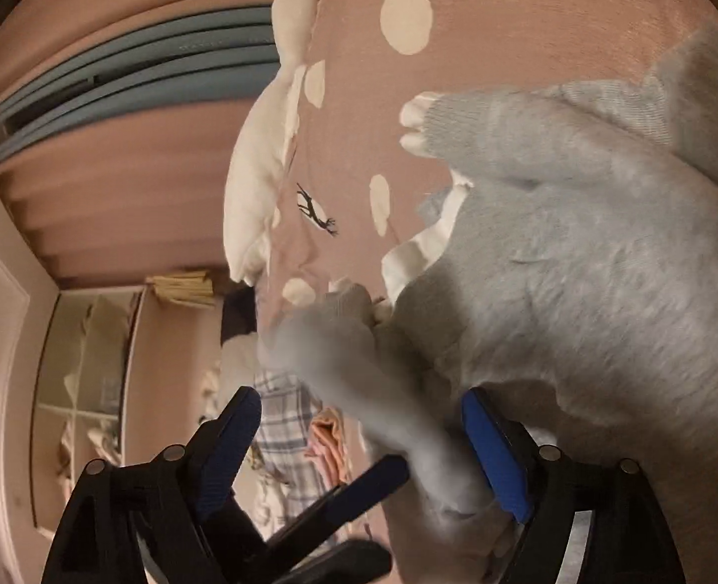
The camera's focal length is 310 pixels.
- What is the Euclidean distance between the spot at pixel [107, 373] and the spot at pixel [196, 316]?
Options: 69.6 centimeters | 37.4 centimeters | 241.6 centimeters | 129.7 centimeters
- 69.6 centimeters
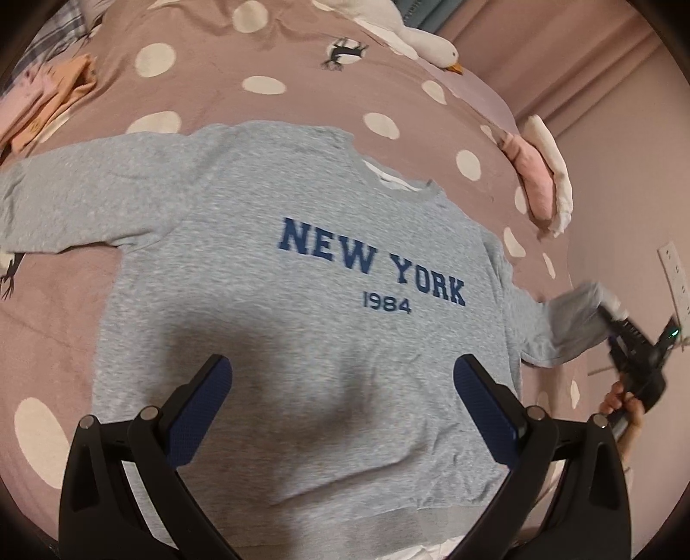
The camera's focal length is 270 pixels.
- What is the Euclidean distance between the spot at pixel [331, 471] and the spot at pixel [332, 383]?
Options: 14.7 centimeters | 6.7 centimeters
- 6.7 centimeters
